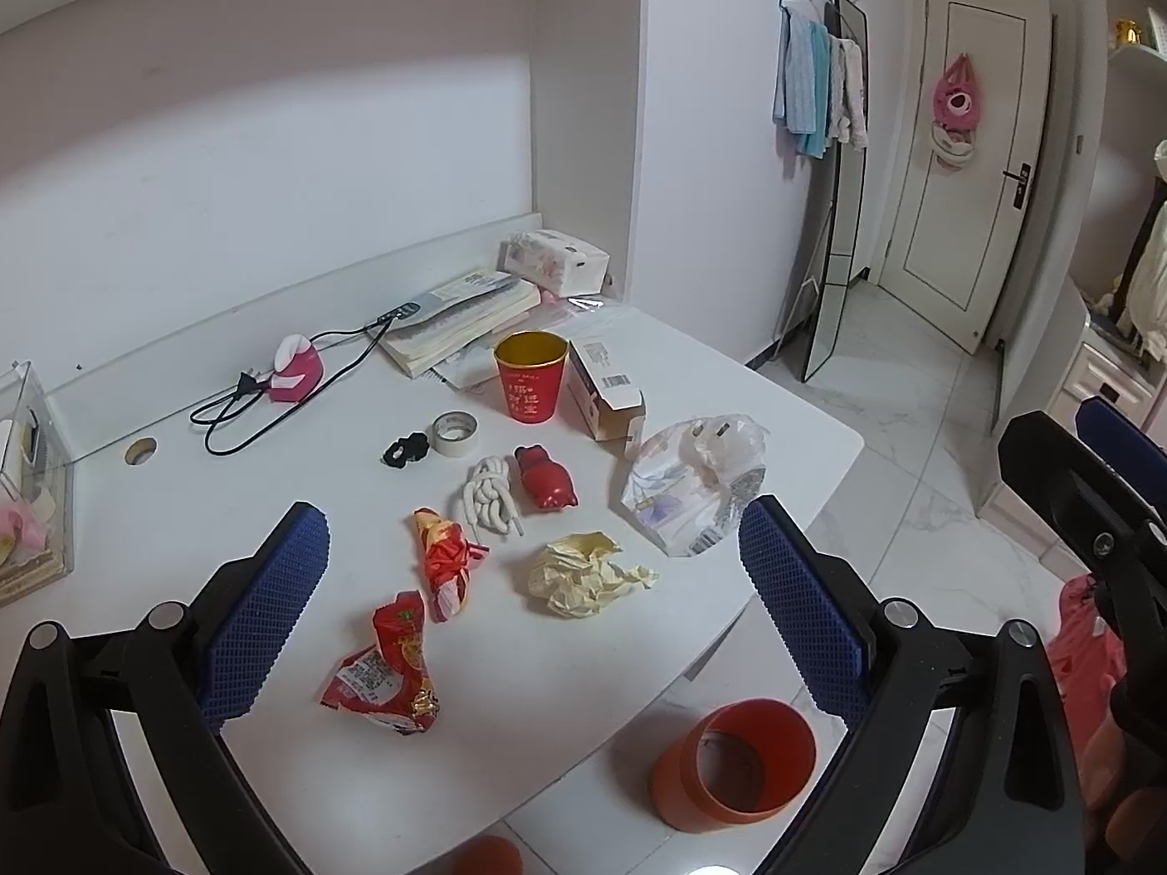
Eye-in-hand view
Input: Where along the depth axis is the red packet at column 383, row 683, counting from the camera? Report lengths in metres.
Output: 0.285 m, roughly.
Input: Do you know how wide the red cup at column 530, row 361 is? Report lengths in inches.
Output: Somewhere near 2.4 in.
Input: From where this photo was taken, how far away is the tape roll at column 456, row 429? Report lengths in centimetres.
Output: 52.3 cm, roughly.
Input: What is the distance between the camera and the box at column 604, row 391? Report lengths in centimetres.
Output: Its depth is about 48.5 cm.
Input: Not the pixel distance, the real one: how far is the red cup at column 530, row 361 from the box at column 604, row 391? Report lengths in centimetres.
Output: I'd say 9.5 cm.
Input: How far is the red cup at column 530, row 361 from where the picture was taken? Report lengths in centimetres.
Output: Close to 54.1 cm.
